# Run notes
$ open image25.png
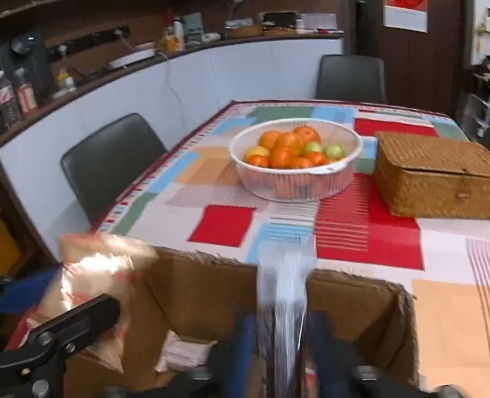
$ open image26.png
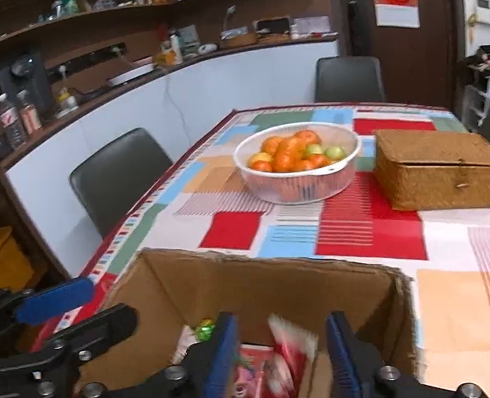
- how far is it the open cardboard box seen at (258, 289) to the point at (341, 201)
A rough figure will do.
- 0.3 m
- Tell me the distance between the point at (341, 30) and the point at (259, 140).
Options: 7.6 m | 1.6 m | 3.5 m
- 1.6 m
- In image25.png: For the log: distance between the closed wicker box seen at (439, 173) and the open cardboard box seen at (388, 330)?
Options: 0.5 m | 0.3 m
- 0.3 m
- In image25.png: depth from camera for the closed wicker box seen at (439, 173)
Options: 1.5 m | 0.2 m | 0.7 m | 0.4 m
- 0.4 m
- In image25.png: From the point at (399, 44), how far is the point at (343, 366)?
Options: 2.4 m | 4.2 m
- 2.4 m
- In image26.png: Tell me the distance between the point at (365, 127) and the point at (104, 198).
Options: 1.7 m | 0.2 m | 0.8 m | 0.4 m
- 0.8 m
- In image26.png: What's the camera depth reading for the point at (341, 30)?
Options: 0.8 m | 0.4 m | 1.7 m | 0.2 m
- 1.7 m
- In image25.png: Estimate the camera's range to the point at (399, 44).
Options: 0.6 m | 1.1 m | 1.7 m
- 1.7 m
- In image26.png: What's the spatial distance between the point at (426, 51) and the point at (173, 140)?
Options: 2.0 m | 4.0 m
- 2.0 m
